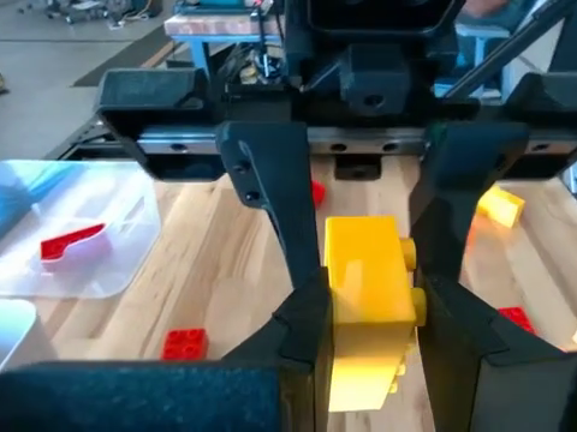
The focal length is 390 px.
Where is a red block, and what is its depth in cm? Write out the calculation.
Pixel: (185, 347)
Opposite edges: (164, 345), (207, 345)
Span in the image = 207 - 164 = 43 px
Actual span ≈ 3.6 cm
Distance = focal length × actual span / span in the image = 390 × 3.6 / 43 = 32.7 cm
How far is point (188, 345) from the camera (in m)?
0.322
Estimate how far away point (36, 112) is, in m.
2.923
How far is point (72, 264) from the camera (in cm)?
35.2
